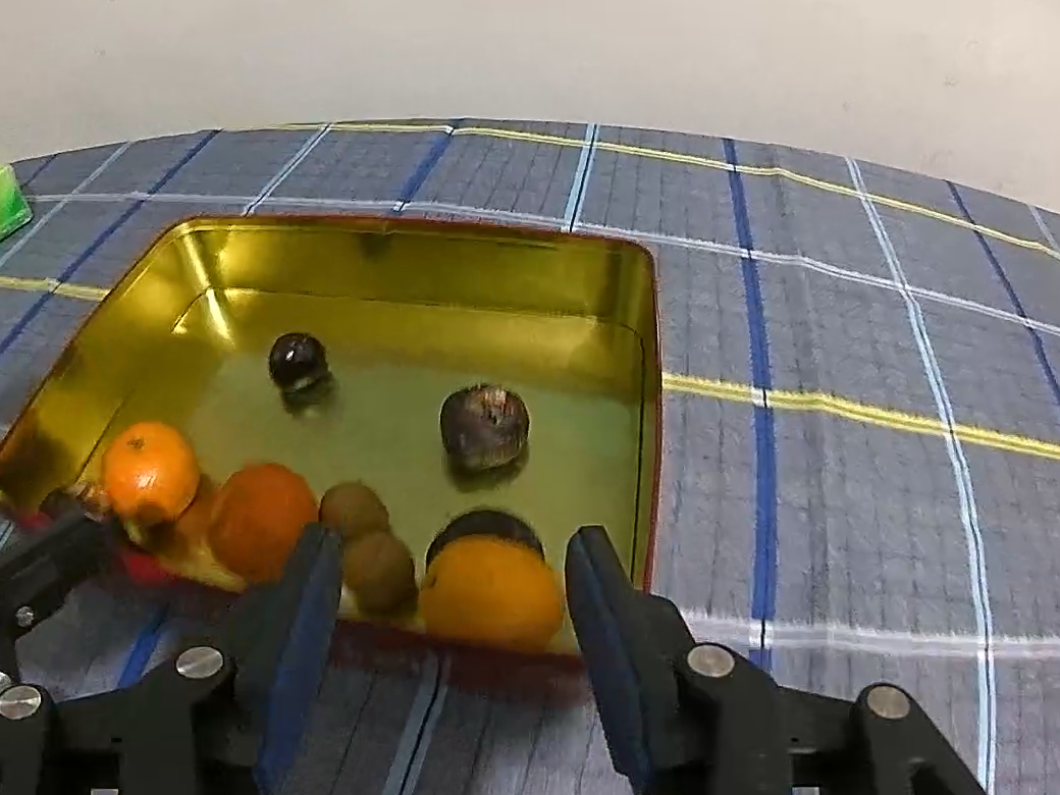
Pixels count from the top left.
Would a right-to-left scan of this photo reach the dark wrinkled round fruit at (481, 419) before the orange fruit at (265, 507)?
Answer:
yes
Suppose the picture is reflected across a vertical line. Would the dark wrinkled round fruit at (481, 419) then sit to the left or right of the orange fruit at (265, 507)?
Answer:
left
